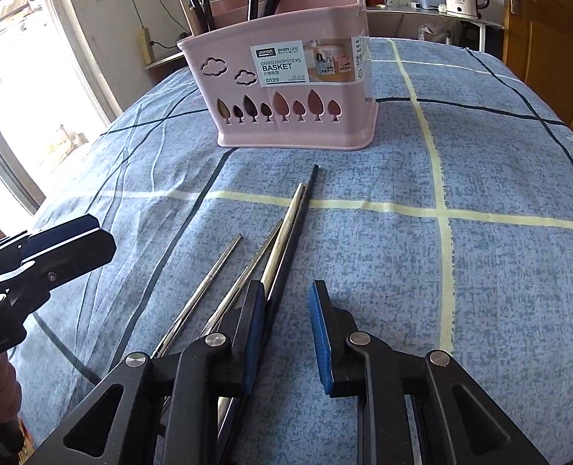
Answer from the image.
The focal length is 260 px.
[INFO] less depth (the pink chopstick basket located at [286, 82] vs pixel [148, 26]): the pink chopstick basket located at [286, 82]
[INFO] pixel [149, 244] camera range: 175 mm
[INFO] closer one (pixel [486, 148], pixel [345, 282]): pixel [345, 282]
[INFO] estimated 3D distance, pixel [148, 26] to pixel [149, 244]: 1632 mm
